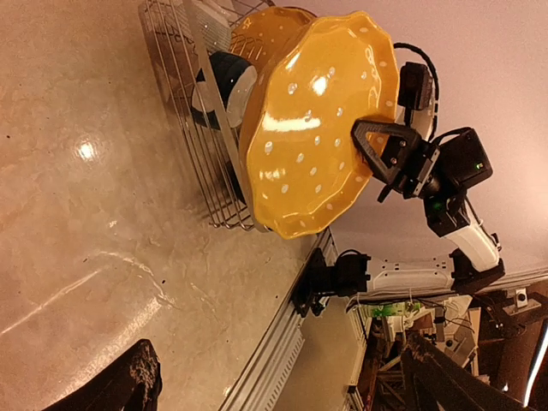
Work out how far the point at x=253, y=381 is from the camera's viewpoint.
The point at x=253, y=381 sits about 465 millimeters away.

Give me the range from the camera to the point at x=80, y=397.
55 millimeters from the camera.

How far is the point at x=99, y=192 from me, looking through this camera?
297 millimeters from the camera.

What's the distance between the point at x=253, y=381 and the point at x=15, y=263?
Somewhere around 416 millimeters.

